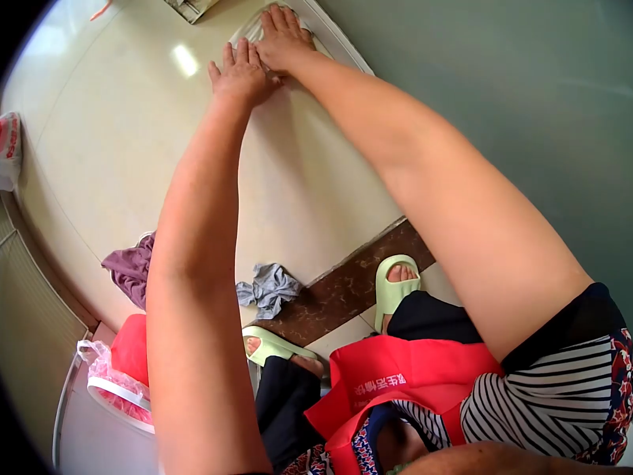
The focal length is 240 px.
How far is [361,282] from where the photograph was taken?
22.10 inches

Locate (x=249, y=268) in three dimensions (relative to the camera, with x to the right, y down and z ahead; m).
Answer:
(-0.147, 0.067, 0.520)

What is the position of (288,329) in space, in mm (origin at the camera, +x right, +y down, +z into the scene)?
(-78, 238, 603)

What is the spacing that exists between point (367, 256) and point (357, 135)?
35.8 cm

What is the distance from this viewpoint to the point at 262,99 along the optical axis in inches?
11.55

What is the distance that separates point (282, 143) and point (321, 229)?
188 mm

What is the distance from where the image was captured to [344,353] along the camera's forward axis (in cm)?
46.6

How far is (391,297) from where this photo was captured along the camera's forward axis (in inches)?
20.54

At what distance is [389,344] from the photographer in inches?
15.99

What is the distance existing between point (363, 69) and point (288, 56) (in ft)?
0.361

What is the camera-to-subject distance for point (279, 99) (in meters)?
0.377

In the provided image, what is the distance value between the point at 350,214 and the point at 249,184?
0.206 meters

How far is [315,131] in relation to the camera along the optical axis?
15.86 inches

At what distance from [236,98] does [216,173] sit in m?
0.110

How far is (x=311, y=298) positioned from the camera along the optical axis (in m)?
0.569

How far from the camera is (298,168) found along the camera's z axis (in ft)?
1.421

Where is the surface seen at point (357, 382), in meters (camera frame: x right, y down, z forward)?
(0.079, 0.309, 0.449)
